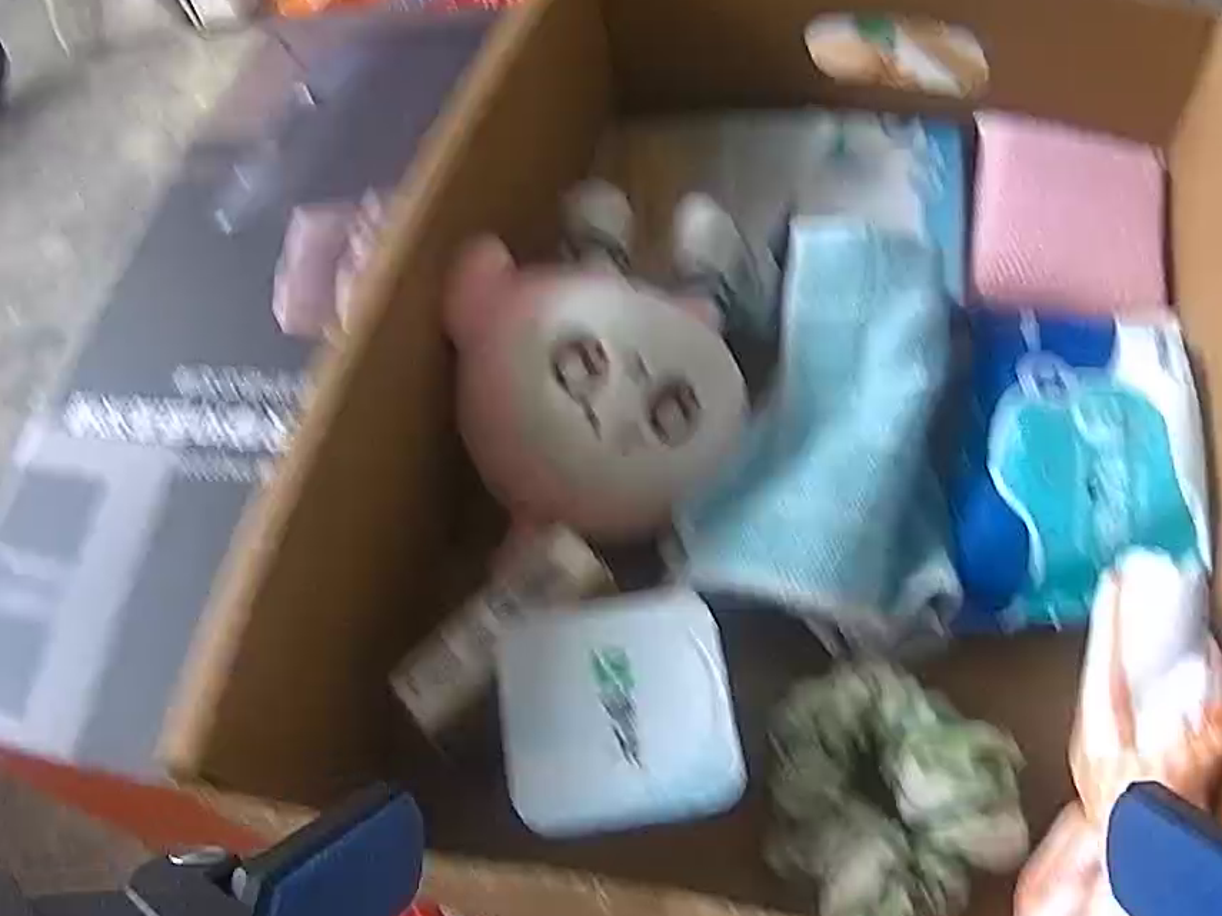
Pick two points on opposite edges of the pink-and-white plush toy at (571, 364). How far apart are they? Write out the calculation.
True size ≈ 9.0 cm
Endpoints: (459, 368), (735, 360)
Size in pixels = √((735 - 459)² + (368 - 360)²) = 276 px
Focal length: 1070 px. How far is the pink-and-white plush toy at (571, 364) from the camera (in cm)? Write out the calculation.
Distance from the camera = focal length · true size / size in pixels = 1070 · 9.0 / 276 = 34.9 cm
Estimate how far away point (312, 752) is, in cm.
27.3
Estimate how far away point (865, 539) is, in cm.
32.3
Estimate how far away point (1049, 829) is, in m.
0.312
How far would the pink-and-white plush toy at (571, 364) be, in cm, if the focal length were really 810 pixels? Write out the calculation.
Distance from the camera = focal length · true size / size in pixels = 810 · 9.0 / 276 = 26.4 cm
